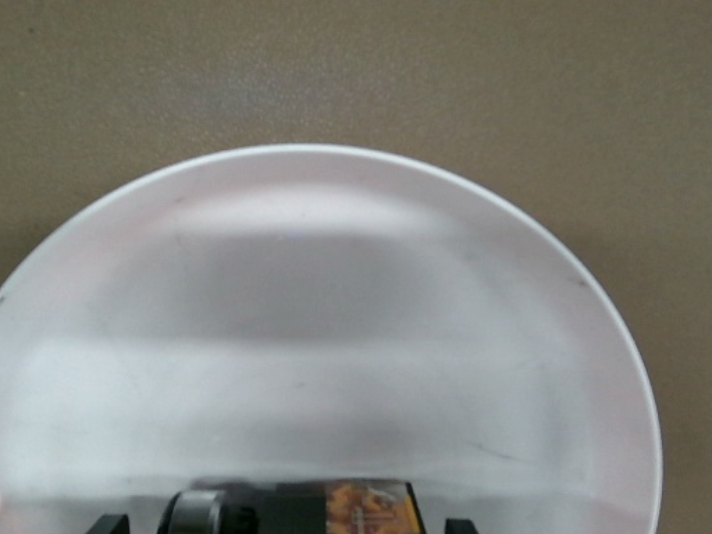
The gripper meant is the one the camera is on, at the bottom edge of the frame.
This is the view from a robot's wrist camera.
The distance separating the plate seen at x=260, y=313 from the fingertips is 6.9 centimeters.
